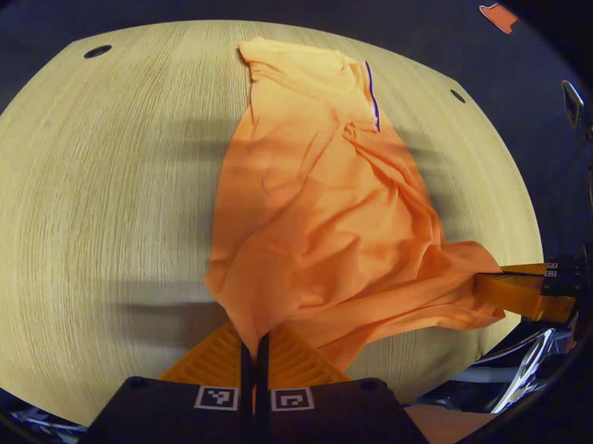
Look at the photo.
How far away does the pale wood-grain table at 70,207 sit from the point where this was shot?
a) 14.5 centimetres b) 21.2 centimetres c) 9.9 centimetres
a
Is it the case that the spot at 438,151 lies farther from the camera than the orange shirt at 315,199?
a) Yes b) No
a
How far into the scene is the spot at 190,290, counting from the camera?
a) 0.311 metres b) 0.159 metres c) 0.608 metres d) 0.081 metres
b
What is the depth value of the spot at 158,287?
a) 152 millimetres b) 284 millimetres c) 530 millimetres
a
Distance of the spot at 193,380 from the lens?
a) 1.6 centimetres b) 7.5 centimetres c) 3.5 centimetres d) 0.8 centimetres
b
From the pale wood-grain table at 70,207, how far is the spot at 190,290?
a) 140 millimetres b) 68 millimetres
a
